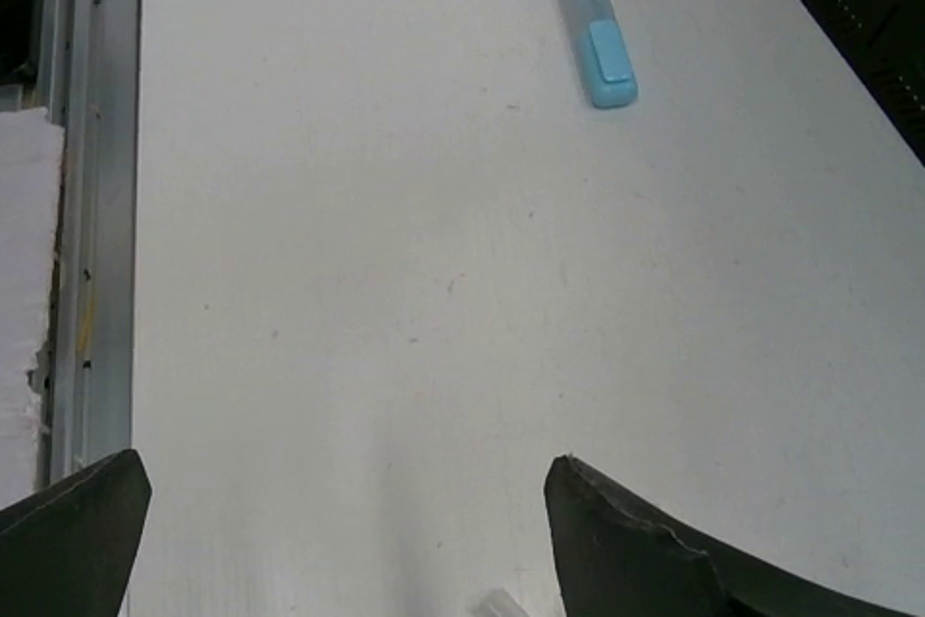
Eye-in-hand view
How far is the purple pen at (502, 616) from the end of the gripper fingers? Roughly 18.4 centimeters
Tell me the sideways offset of the blue pen at (609, 80) relative to the end effector. Right 12.3 centimeters
In the direction the gripper is pointing, how far off is the blue pen at (609, 80)? Roughly 28.2 centimeters
